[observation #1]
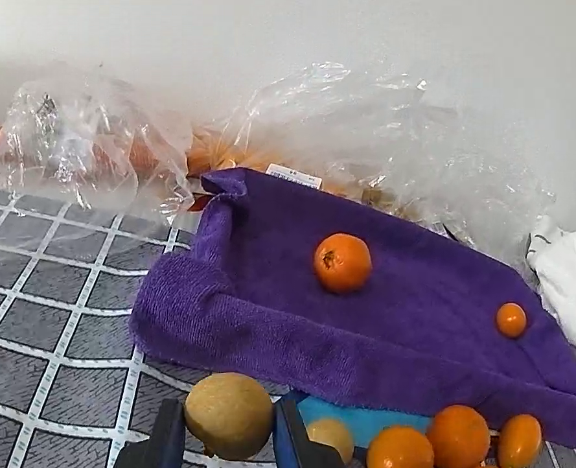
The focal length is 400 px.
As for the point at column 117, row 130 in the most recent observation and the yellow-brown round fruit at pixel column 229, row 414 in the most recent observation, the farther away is the point at column 117, row 130 in the most recent observation.
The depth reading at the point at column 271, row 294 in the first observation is 26.1 cm.
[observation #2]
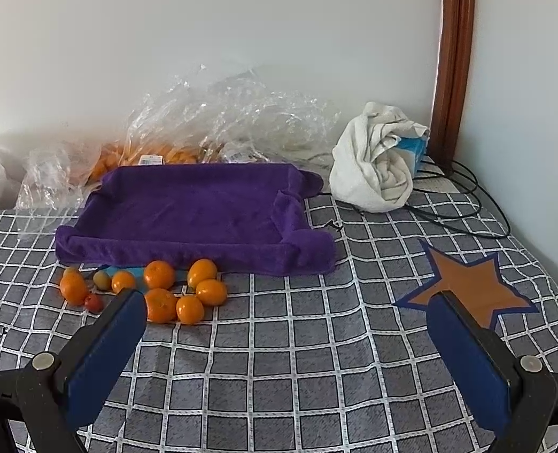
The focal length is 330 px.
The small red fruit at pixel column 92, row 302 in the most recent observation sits 35.3 cm from the camera.
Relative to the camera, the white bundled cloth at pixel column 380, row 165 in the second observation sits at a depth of 50.2 cm.
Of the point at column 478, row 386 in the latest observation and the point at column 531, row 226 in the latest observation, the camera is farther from the point at column 531, row 226 in the latest observation.
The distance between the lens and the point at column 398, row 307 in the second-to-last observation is 30.3 cm.
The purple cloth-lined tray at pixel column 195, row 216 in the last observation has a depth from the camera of 49.9 cm.
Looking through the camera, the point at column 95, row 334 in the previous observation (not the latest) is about 18.5 cm away.
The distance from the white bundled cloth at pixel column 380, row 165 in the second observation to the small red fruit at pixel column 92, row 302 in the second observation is 46.0 cm.
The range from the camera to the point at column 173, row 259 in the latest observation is 41.0 cm.
